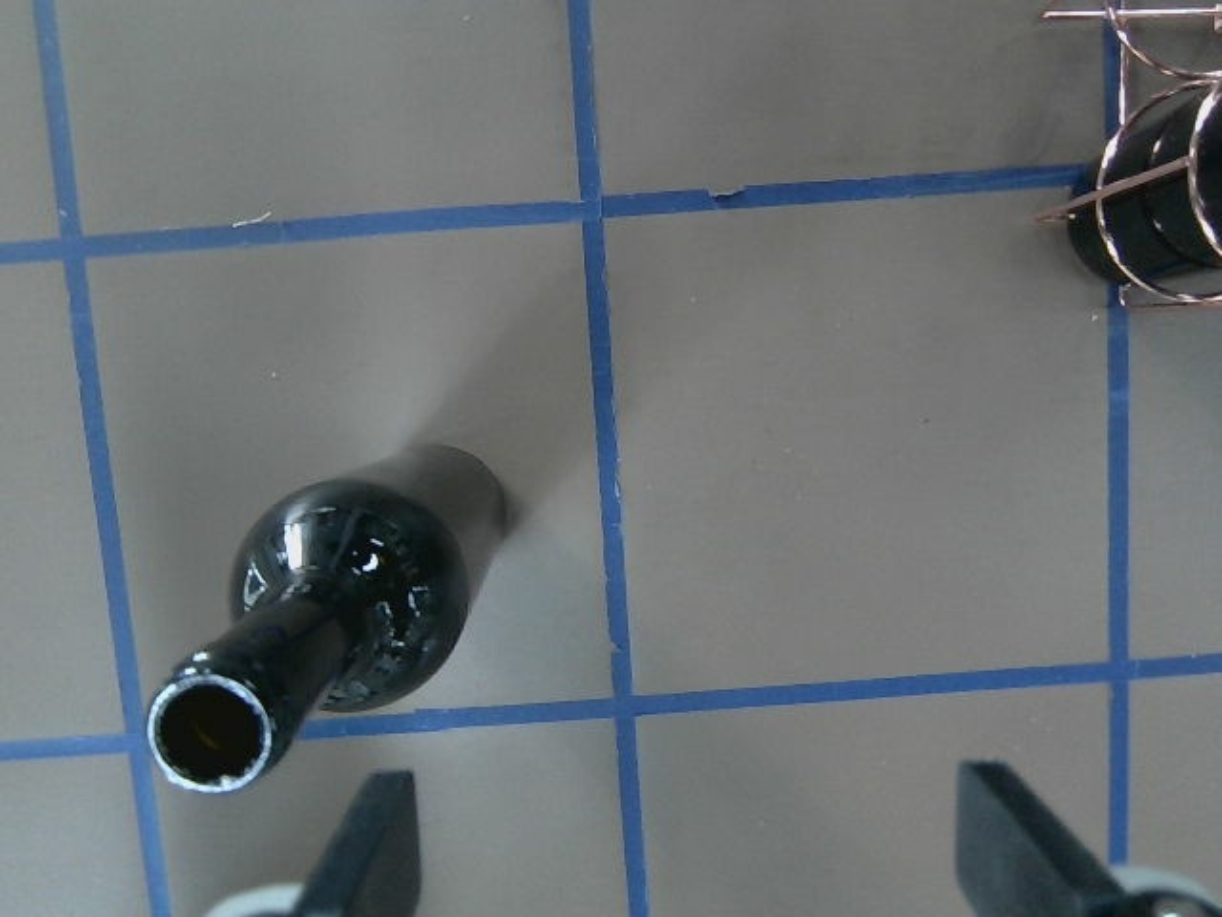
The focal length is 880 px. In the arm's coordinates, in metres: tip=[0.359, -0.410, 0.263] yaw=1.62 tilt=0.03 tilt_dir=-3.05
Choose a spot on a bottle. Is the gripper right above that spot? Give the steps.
Bottle: at (356, 614)
Going straight down, the gripper lands at: (643, 547)
Error right in the image ≈ -0.082 m
Error up in the image ≈ 0.014 m (as if seen from straight overhead; perspective puts the point's pixel below the landing spot)
Image right, in the arm's axes = (cos(yaw), sin(yaw)) = (cos(1.62), sin(1.62)) = (-0.049, 0.999)
Image up, in the arm's axes = (-sin(yaw), cos(yaw)) = (-0.999, -0.049)
Move = error right × image right + error up × image up = -0.082 × (-0.049, 0.999) + 0.014 × (-0.999, -0.049) = (-0.010, -0.083) m
New position = tip + move = (0.359, -0.410) + (-0.010, -0.083) = (0.349, -0.493) m
Distance to move = √((-0.010)² + (-0.083)²) = 0.084 m
Lined up (within 0.02 m)? 0.084 ≥ 0.02, so no
